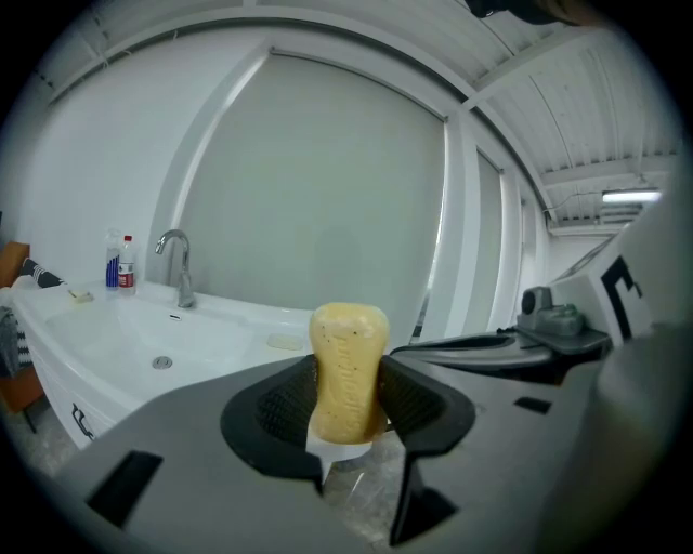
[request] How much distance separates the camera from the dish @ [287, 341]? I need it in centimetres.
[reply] 44
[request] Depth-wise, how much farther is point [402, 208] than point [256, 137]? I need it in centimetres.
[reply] 33
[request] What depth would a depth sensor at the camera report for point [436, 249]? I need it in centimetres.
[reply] 111
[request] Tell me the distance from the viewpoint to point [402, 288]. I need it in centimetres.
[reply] 104
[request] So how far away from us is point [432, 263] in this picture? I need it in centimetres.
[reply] 112
